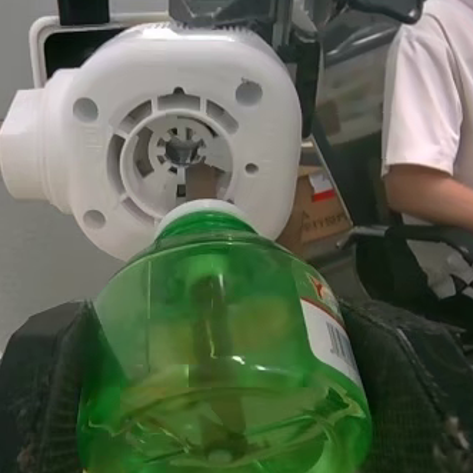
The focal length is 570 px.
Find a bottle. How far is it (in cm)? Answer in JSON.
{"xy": [225, 400], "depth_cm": 7.7}
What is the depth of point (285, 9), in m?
0.17
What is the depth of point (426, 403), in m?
0.07
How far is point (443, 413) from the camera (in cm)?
6.4
